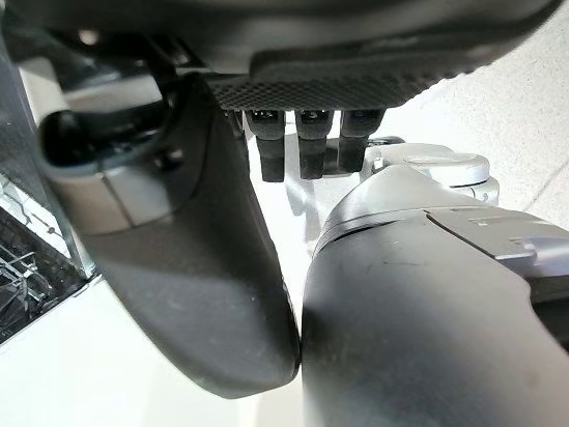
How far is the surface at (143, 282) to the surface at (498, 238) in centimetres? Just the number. 8.7
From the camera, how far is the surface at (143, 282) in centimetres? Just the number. 5.9
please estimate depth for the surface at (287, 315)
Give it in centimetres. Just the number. 7.9
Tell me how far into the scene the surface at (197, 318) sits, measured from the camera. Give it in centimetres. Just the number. 6.6
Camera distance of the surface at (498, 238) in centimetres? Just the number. 8.2
